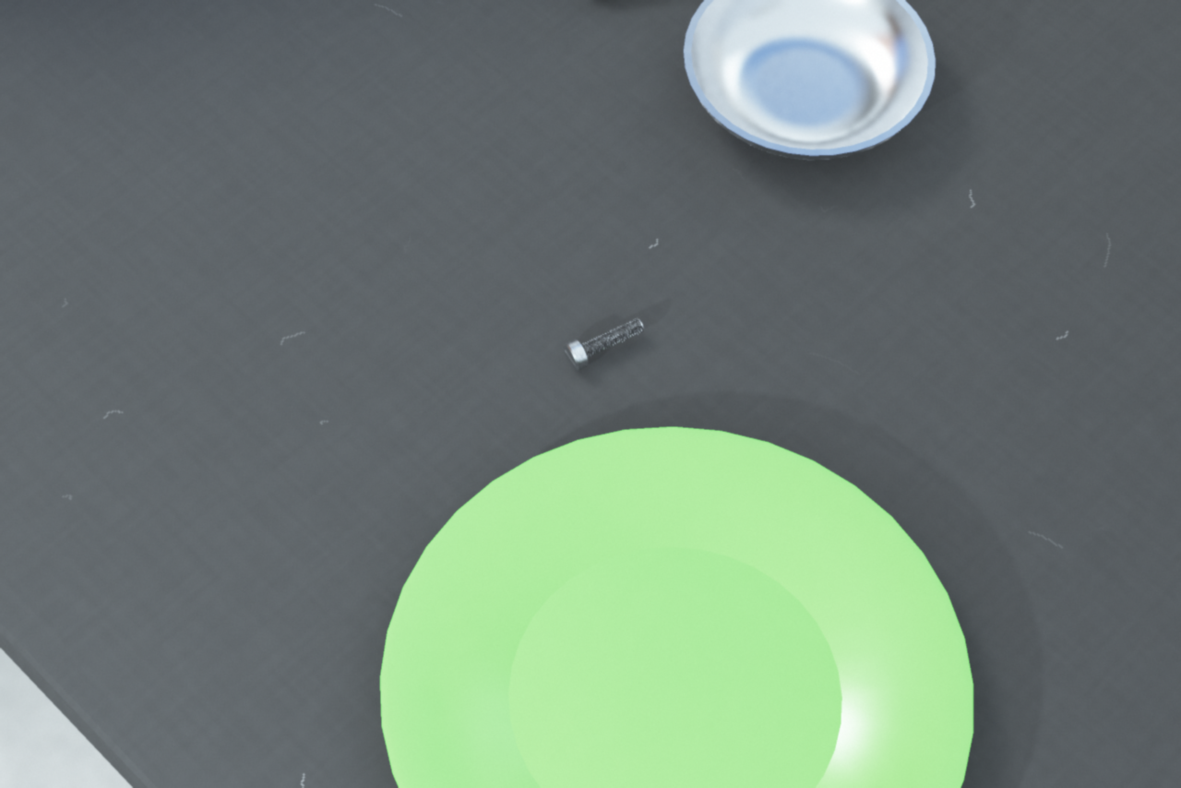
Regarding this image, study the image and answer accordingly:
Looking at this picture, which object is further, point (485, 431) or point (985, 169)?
point (985, 169)

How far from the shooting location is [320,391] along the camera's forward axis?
83.8 cm

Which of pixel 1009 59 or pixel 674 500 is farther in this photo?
pixel 1009 59

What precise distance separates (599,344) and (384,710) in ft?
0.56

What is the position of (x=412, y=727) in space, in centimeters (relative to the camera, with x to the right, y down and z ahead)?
(-6.0, 11.2, 75.2)

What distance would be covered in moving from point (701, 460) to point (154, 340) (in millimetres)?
214

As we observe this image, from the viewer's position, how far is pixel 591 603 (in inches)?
31.04

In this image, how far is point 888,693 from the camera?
76.6 centimetres

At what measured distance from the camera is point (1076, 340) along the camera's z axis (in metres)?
0.85

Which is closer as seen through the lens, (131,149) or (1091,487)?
(1091,487)

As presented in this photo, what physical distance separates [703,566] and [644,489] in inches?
1.38

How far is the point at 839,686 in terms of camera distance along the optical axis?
773mm

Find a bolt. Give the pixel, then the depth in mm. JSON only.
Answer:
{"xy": [599, 343], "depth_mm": 842}

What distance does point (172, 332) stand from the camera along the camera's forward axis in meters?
0.85

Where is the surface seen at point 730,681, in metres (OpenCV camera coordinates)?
(0.048, 0.099, 0.774)

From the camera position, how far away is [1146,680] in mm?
781

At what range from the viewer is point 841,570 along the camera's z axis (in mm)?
790

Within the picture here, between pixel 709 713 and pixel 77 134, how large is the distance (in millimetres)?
353
